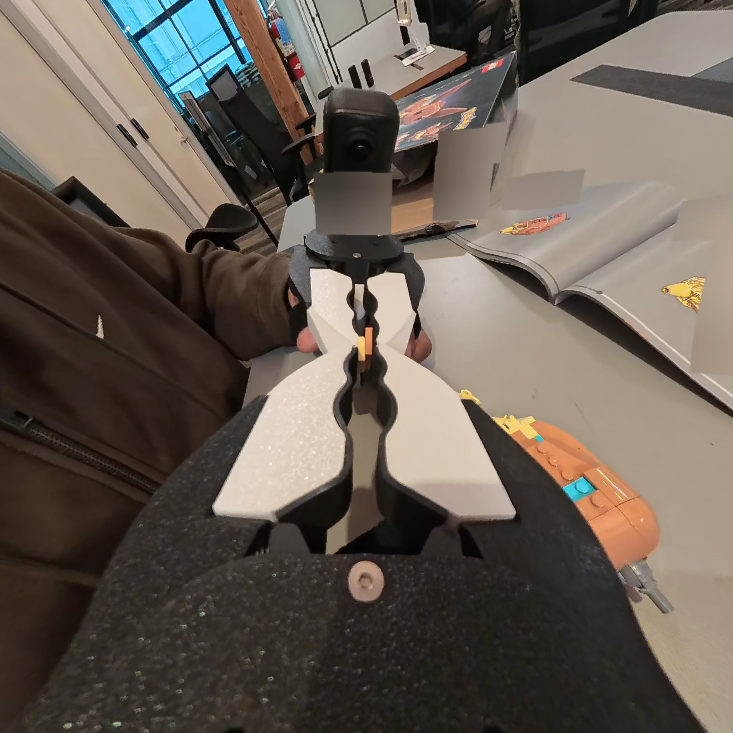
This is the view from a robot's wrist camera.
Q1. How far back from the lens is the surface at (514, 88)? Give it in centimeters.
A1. about 47.6 centimeters

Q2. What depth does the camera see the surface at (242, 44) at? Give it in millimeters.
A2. about 4097 millimeters

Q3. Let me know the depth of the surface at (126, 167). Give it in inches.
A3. about 95.3 inches

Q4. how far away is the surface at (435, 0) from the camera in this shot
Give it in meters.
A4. about 2.834 meters

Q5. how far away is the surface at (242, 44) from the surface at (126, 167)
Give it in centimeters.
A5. about 320.6 centimeters

